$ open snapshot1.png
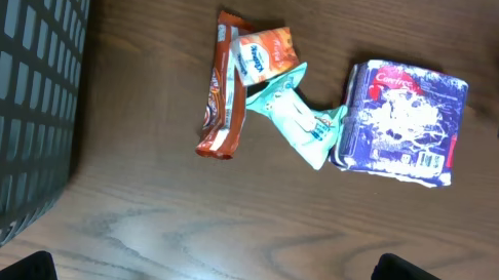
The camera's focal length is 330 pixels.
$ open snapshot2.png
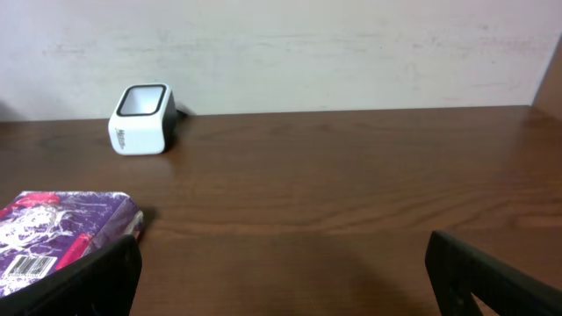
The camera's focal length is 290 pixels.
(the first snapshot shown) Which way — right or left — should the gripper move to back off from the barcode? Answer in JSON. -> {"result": "left"}
